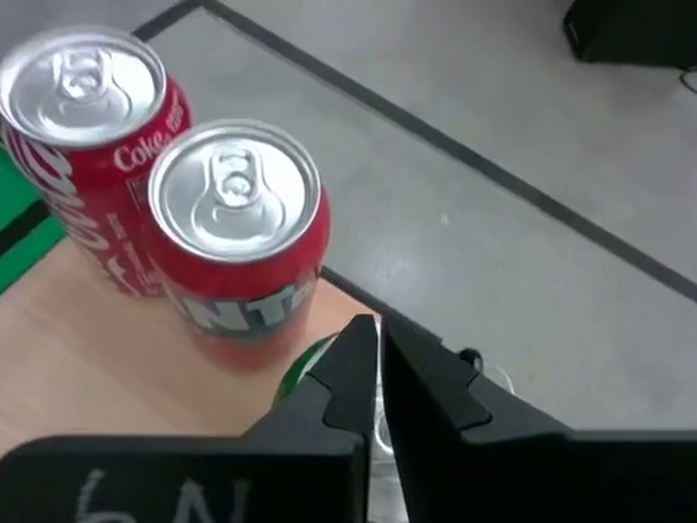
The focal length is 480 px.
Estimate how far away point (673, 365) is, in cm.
139.5
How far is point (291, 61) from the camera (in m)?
1.700
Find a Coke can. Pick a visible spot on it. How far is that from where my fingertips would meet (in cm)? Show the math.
Where the fingertips would meet: pixel (387, 338), depth ~ 10.9 cm
Coke can: pixel (93, 108), depth ~ 15.5 cm
Forward = object depth - fingertip depth = 15.5 - 10.9 = 4.6 cm
Right of the fingertips ~ -9.2 cm
Down from the fingertips ~ -6.8 cm
Straight-line distance = sqrt(forward**2 + right**2 + down**2) = sqrt(4.6**2 + (-9.2)**2 + (-6.8)**2) = 12.3 cm
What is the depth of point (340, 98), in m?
1.657
